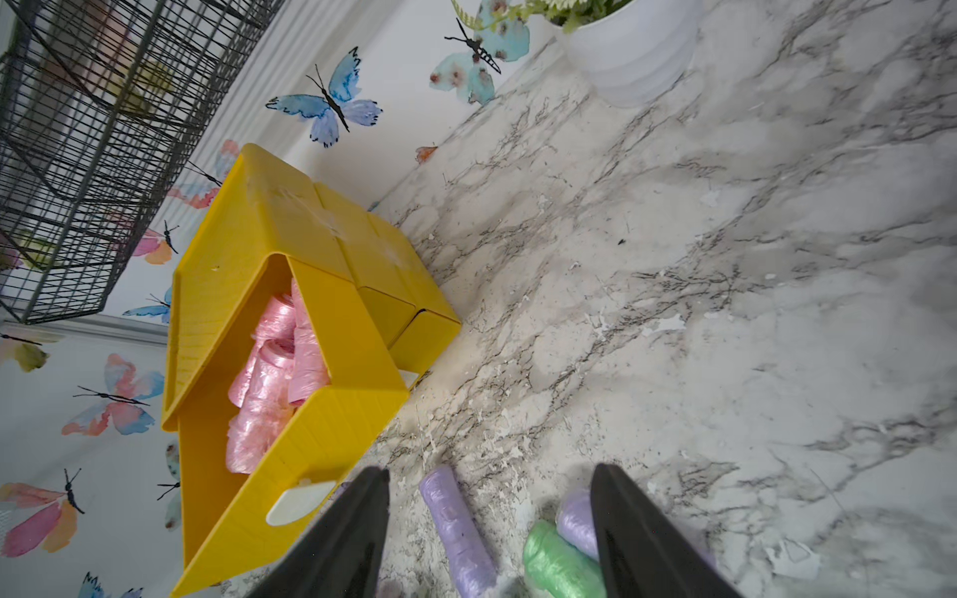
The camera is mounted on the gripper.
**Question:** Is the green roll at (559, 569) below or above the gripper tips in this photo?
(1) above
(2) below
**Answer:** 2

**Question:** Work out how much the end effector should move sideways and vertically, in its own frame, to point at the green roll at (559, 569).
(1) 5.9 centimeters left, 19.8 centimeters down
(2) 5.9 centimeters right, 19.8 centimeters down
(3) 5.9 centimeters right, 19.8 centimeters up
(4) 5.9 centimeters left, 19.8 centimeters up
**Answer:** 2

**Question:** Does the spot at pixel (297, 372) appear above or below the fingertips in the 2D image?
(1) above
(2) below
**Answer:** 1

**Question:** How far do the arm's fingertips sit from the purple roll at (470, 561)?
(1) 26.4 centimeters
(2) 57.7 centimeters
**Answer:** 1

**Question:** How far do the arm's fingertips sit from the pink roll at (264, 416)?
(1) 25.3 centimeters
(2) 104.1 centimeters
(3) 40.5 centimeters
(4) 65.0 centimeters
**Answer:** 1

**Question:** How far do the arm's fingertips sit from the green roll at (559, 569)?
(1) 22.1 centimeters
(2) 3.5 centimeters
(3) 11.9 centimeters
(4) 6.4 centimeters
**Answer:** 1

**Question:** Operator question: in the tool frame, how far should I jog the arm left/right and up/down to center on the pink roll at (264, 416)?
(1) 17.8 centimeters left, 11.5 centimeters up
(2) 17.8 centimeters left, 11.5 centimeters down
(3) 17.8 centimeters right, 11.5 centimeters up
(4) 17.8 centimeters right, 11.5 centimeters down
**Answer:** 2

